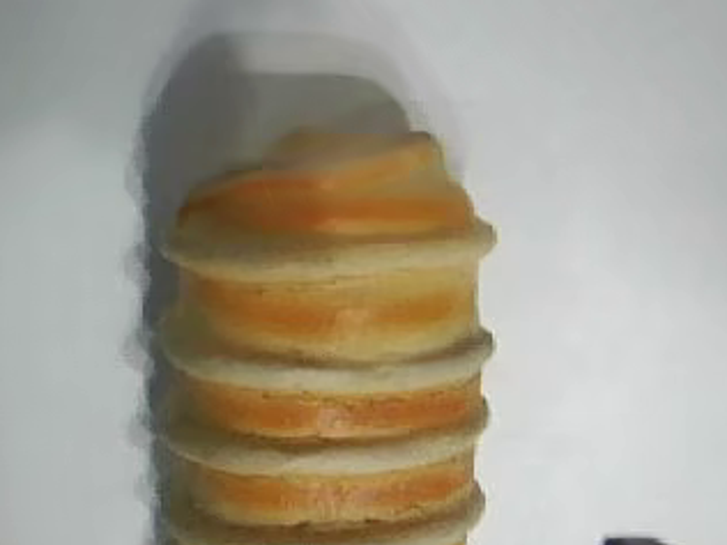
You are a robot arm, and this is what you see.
Find the bread and give the pixel. It may not be in the frame, in which case answer "NOT_FOUND". -> <318, 479>
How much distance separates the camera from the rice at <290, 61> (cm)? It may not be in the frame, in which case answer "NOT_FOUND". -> NOT_FOUND
